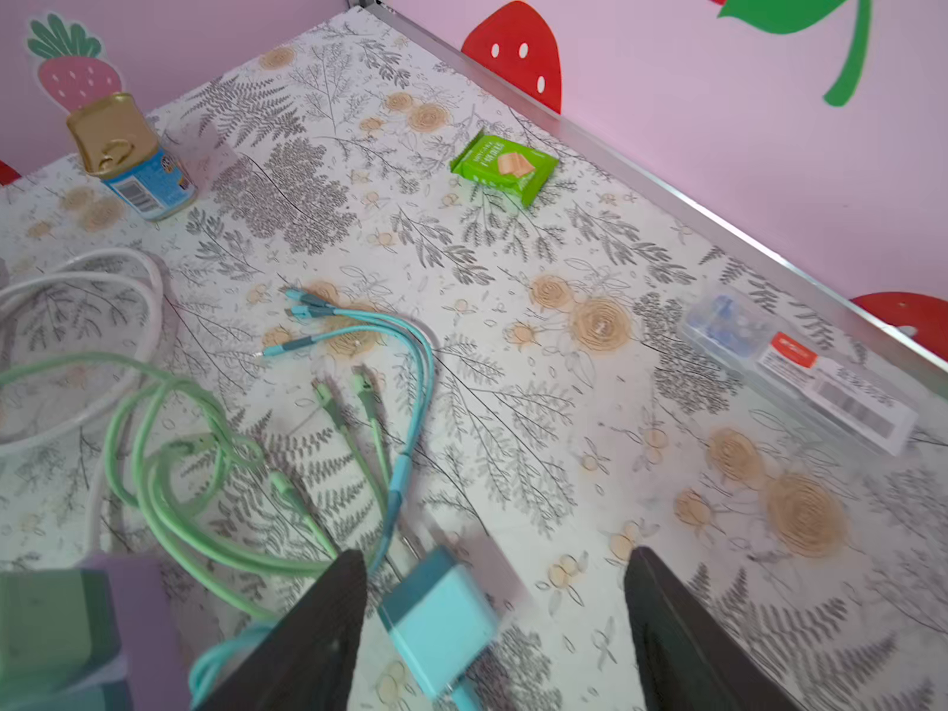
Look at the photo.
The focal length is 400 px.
Q: Someone sharing the camera's viewpoint is told to glance toward the can at pixel [130, 157]. With 12 o'clock straight ahead, should they glance nearer 9 o'clock or 3 o'clock?
A: 9 o'clock
Q: Reading the objects left to right like words in a sentence, does the blue plug at pixel [437, 621] come after or before the can at pixel [130, 157]?
A: after
Q: Once the picture is rotated 180 degrees, which would have the larger top-origin y pixel value, the blue plug at pixel [437, 621] or the green snack packet at pixel [503, 167]?
A: the green snack packet
Q: If you pan a magnifier downward starting at the photo's top edge, which of the blue plug at pixel [437, 621] or the can at pixel [130, 157] does it pass over first?
A: the can
